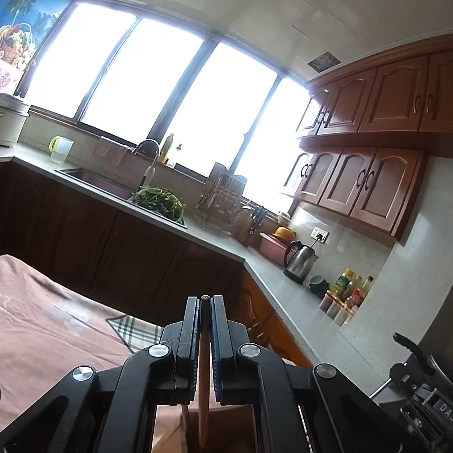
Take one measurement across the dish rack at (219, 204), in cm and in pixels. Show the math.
True span ≈ 28.3 cm
Edge pixels: (202, 192), (240, 209)
Span in pixels = √((240 − 202)² + (209 − 192)²) = 42 px
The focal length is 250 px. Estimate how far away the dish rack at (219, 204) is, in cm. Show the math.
Depth = focal length × true span ÷ span in pixels = 250 × 28.3 ÷ 42 = 168.5 cm
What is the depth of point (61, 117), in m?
1.568
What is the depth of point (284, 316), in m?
0.825
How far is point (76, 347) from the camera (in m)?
0.344
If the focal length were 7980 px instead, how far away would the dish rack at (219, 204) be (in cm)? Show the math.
Depth = focal length × true span ÷ span in pixels = 7980 × 28.3 ÷ 42 = 5377.0 cm
